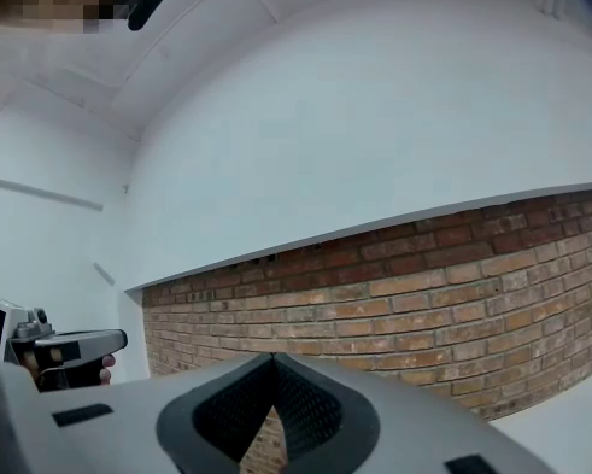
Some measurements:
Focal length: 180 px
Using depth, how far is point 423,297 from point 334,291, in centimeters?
28.1 cm.
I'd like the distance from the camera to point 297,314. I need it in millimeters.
619 mm.
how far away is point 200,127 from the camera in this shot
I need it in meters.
0.882 m.
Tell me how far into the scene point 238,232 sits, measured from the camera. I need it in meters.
0.607 m.
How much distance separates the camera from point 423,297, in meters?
0.481 m.
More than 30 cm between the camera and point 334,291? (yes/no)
Yes.
